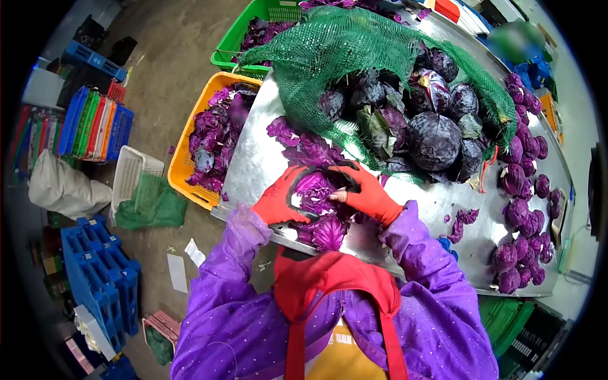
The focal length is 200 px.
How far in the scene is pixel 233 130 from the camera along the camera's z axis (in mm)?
752

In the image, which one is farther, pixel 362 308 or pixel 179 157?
pixel 179 157

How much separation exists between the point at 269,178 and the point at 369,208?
284 mm

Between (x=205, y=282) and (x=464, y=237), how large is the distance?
73.8 cm

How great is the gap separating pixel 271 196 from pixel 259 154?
0.600 ft

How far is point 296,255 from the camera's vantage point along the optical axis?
51.4cm

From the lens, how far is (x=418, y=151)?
0.397 meters

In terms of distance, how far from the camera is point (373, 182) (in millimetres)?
363

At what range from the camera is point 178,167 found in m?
0.770

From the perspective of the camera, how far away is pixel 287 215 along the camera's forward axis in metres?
0.378

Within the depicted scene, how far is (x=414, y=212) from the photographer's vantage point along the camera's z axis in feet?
1.053

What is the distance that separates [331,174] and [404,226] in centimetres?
19.5

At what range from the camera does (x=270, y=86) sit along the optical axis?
0.501 m

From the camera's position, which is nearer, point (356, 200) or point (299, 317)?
point (299, 317)

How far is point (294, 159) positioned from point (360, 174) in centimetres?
17.7

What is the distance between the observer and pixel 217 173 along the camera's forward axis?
0.840m

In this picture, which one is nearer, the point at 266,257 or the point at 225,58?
the point at 225,58

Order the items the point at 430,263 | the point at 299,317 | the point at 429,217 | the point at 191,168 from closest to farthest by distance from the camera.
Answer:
the point at 299,317 → the point at 430,263 → the point at 429,217 → the point at 191,168

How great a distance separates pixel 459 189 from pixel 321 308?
1.827 feet

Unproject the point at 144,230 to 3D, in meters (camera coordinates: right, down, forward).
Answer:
(-1.367, 0.332, 1.208)

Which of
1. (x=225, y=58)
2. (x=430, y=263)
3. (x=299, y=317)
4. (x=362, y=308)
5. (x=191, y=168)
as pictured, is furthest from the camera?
(x=191, y=168)

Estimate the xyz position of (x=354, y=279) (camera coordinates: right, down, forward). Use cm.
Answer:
(7.0, 12.6, 25.5)

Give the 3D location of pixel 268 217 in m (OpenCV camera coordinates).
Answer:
(-0.072, 0.051, 0.372)
